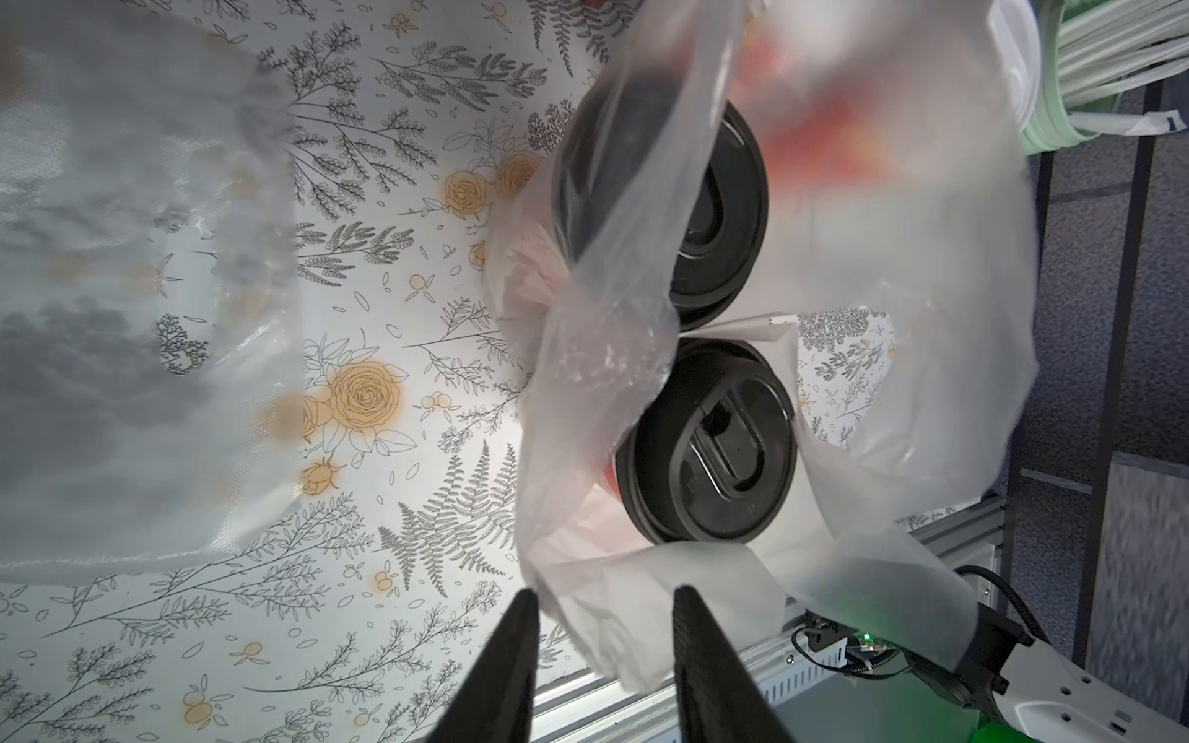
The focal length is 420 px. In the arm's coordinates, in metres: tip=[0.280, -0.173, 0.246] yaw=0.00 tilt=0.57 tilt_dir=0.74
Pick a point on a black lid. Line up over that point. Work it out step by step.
Black lid: pixel (708, 455)
Spot straight below the gripper: (465, 415)
Gap right in the image ≈ 0.064 m
Gap up in the image ≈ 0.014 m (measured parallel to the ground, though from here the point appears below the landing spot)
Image right, in the arm's axes = (cos(yaw), sin(yaw)) = (cos(0.00), sin(0.00)) = (1.000, 0.000)
Image up, in the arm's axes = (-sin(yaw), cos(yaw)) = (0.000, 1.000)
Move = gap right × image right + gap up × image up = 0.064 × (1.000, 0.000) + 0.014 × (0.000, 1.000) = (0.064, 0.014) m
Goal = tip + move = (0.280, -0.173) + (0.064, 0.014) = (0.344, -0.159) m
Length of the move = √(0.064² + 0.014²) = 0.066 m
Already lined up (within 0.02 m)? 0.066 ≥ 0.02, so no
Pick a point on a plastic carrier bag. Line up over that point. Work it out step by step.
Plastic carrier bag: pixel (150, 367)
Spot straight below the gripper: (465, 415)
Gap right in the image ≈ -0.165 m
Gap up in the image ≈ 0.040 m
Image right, in the arm's axes = (cos(yaw), sin(yaw)) = (cos(0.00), sin(0.00)) = (1.000, 0.000)
Image up, in the arm's axes = (-sin(yaw), cos(yaw)) = (0.000, 1.000)
Move = gap right × image right + gap up × image up = -0.165 × (1.000, 0.000) + 0.040 × (0.000, 1.000) = (-0.165, 0.040) m
Goal = tip + move = (0.280, -0.173) + (-0.165, 0.040) = (0.115, -0.133) m
Length of the move = √((-0.165)² + 0.040²) = 0.170 m
Already lined up (within 0.02 m)? 0.170 ≥ 0.02, so no
